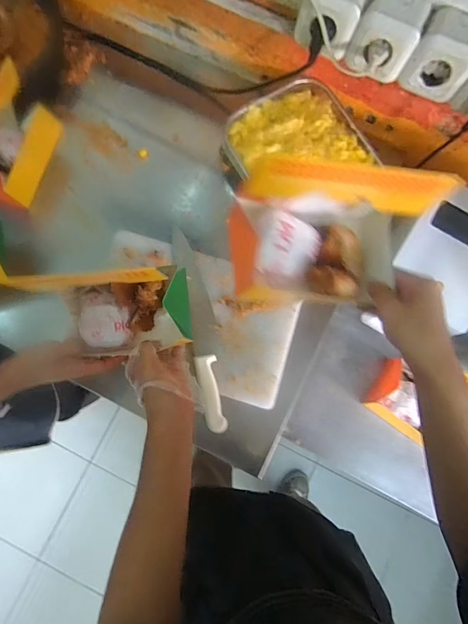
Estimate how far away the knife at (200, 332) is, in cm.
60.6
